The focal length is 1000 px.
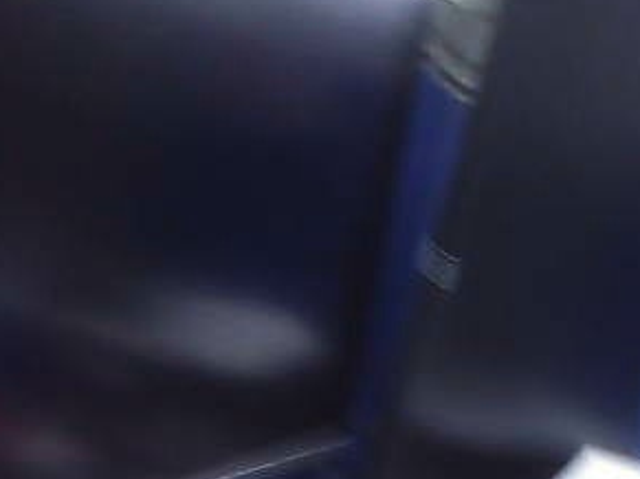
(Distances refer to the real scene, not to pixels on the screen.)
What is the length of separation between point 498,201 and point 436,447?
0.214 metres

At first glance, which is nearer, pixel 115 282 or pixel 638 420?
pixel 115 282

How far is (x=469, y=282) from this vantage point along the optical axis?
30.60 inches

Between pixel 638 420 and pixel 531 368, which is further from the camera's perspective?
pixel 638 420

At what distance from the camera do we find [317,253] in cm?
68.8

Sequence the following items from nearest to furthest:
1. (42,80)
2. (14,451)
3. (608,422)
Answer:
1. (42,80)
2. (14,451)
3. (608,422)

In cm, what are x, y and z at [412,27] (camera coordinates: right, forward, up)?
(6.4, 70.0, 14.5)

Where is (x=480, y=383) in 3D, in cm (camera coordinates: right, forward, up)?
(13.4, 82.1, -12.0)

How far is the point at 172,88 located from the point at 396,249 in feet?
1.065

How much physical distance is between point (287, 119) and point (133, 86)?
0.134m

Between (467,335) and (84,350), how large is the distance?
36.4cm

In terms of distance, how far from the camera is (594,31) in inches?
30.23

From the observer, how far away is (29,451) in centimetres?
51.0

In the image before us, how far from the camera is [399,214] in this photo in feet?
2.574

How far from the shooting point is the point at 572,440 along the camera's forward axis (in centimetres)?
90.6

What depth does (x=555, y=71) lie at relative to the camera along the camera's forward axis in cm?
76.0

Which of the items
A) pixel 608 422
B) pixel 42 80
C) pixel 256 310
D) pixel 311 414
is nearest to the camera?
pixel 42 80

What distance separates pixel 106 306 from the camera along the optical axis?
52.6 cm

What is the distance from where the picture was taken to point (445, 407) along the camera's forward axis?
809 mm

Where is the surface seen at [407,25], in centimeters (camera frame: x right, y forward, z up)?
(6.0, 69.3, 14.5)

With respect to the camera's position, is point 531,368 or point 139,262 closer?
point 139,262

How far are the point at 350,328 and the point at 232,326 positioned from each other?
0.160 meters

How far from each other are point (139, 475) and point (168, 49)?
0.253m
